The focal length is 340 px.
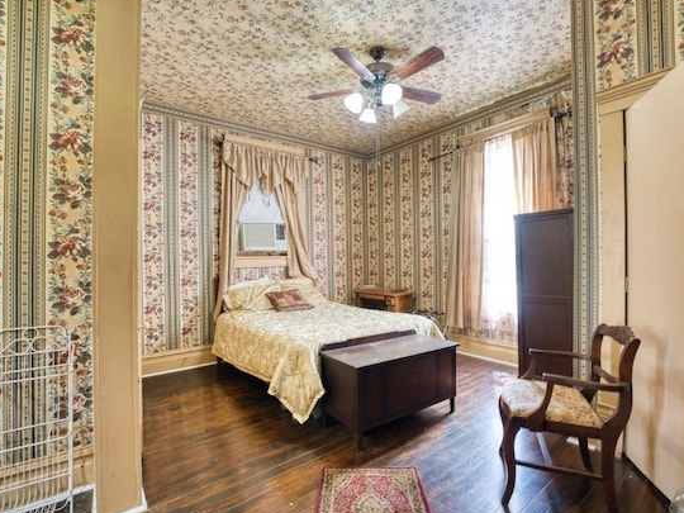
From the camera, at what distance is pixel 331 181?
16.7ft

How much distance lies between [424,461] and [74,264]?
2180 mm

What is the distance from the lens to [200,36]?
2.62m

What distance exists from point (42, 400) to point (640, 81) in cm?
355

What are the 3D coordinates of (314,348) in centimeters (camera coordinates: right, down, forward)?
(-19, 66, 242)

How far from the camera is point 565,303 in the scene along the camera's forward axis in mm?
2537

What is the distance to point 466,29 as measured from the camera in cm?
253

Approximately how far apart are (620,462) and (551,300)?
3.69 feet

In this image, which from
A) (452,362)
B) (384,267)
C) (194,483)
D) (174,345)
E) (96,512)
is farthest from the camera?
(384,267)

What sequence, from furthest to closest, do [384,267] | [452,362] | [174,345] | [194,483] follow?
[384,267] → [174,345] → [452,362] → [194,483]

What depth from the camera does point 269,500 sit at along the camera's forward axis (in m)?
1.67

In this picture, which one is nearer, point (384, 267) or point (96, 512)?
point (96, 512)

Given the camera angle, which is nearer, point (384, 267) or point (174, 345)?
point (174, 345)

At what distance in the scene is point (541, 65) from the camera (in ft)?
9.90

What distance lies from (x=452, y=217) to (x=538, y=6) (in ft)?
7.48

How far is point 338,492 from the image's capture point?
170 cm

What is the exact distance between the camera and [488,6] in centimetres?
230

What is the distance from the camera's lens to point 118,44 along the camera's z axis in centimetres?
158

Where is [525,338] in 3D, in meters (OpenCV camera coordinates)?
(1.54, 0.69, 2.80)

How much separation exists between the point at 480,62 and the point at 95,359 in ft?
11.4

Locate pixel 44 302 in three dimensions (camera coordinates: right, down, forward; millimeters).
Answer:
(-1450, 225, 1688)

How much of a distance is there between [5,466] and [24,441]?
0.11 meters

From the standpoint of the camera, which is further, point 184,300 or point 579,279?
point 184,300
